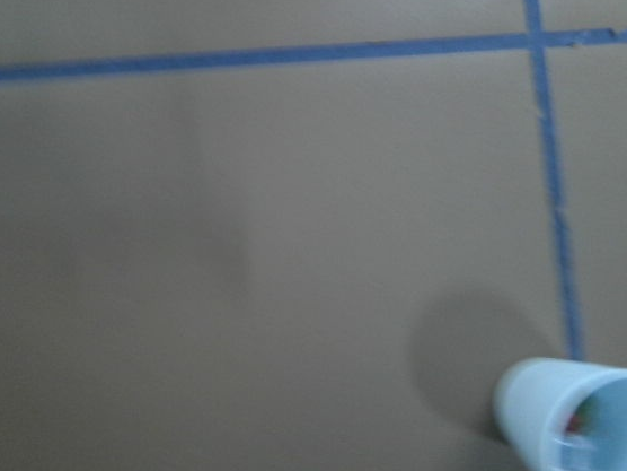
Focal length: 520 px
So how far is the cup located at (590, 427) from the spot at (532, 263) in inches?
3.8

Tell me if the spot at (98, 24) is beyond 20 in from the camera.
No.

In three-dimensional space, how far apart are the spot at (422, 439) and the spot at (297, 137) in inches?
7.6

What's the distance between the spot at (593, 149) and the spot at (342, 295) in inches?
6.9

